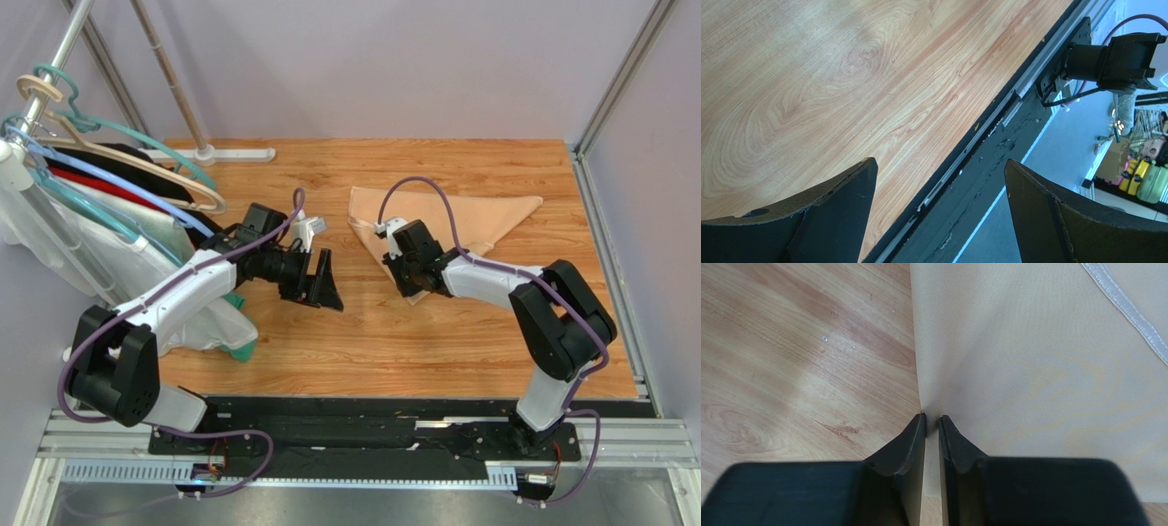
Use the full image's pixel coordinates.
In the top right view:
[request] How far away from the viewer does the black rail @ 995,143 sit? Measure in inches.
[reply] It's 15.8 in away.
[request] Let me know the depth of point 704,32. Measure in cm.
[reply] About 16.1 cm.
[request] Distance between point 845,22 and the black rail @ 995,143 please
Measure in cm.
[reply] 27.4 cm
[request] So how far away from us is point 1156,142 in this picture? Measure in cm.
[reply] 360.5 cm or so.
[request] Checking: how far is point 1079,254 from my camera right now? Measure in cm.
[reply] I'd say 6.7 cm.
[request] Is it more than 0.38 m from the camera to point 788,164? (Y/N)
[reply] N.
